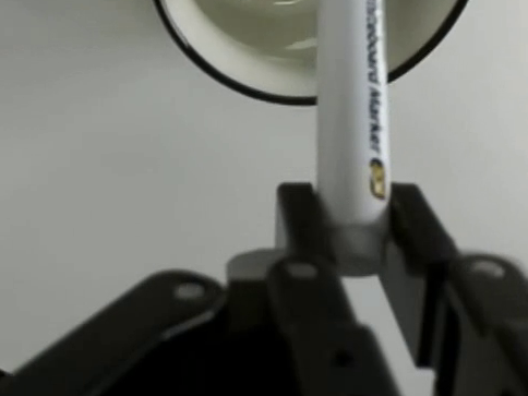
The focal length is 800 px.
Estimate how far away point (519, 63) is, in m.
0.341
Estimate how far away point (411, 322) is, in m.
0.144
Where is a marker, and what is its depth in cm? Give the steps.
Position in the image: (352, 71)
Edge pixels: (317, 29), (383, 29)
Size in the image = 383 − 317 = 66 px
Real size ≈ 1.4 cm
Depth = focal length × real size ÷ size in the image = 800 × 1.4 ÷ 66 = 17.0 cm
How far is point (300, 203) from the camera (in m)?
0.157
